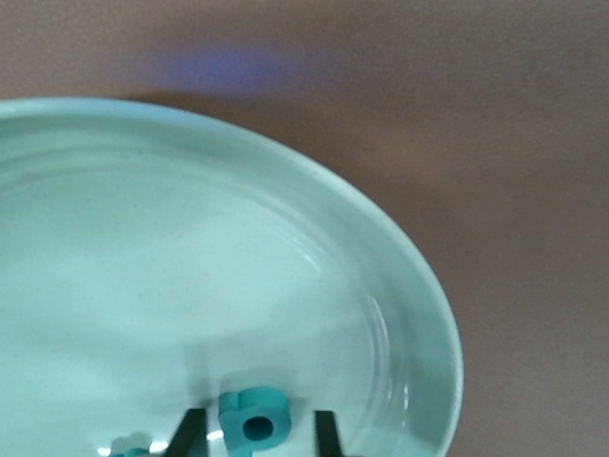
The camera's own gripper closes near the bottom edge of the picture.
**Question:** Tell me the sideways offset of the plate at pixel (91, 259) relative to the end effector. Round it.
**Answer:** left: 2 in

